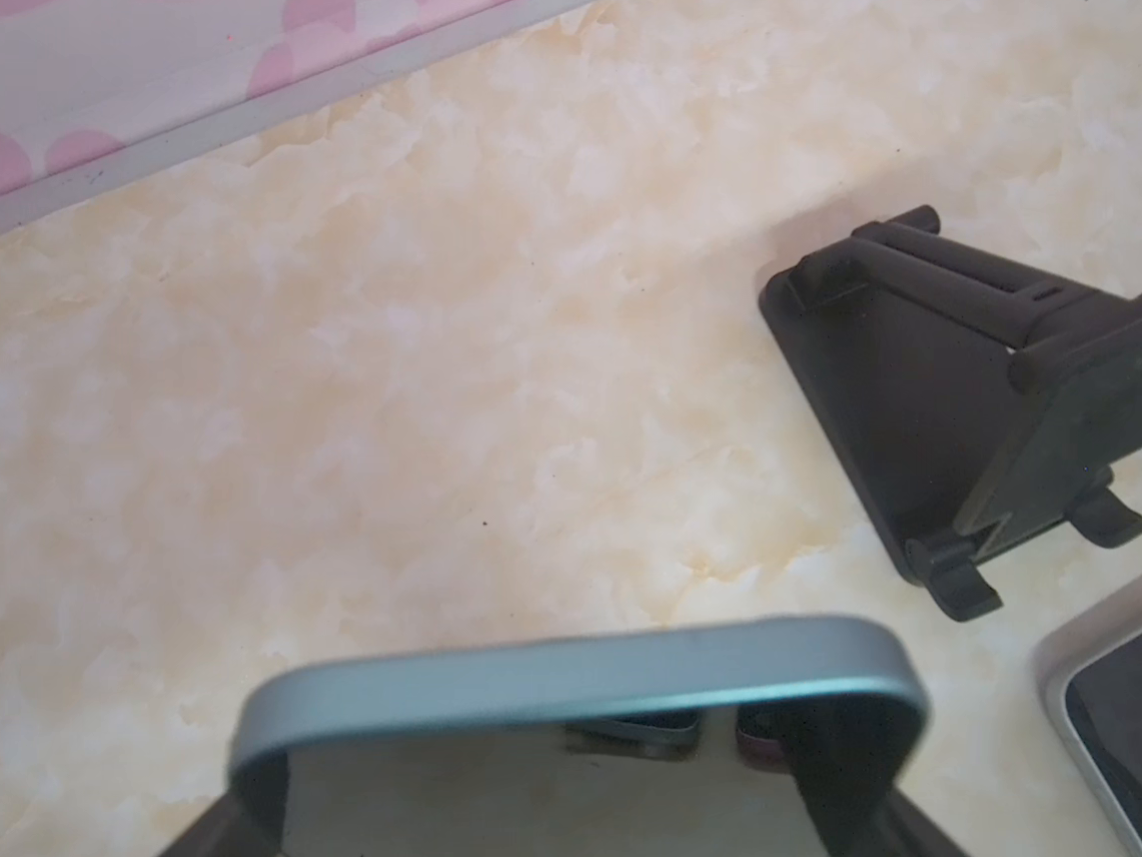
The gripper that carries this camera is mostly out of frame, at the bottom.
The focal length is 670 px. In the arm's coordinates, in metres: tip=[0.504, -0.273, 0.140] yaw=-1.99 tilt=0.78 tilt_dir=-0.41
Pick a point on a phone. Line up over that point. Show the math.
Phone: pixel (578, 677)
Spot straight below the gripper: (553, 737)
Gap right in the picture ≈ 0.003 m
Gap up in the picture ≈ 0.018 m
Picture right, in the arm's axes = (cos(yaw), sin(yaw)) = (cos(-1.99), sin(-1.99)) = (-0.407, -0.913)
Picture up, in the arm's axes = (-sin(yaw), cos(yaw)) = (0.913, -0.407)
Move = gap right × picture right + gap up × picture up = 0.003 × (-0.407, -0.913) + 0.018 × (0.913, -0.407) = (0.015, -0.010) m
Goal = tip + move = (0.504, -0.273) + (0.015, -0.010) = (0.519, -0.283) m
Length of the move = √(0.015² + (-0.010)²) = 0.018 m
Lined up before the move (within 0.02 m)? 0.018 < 0.02, so yes
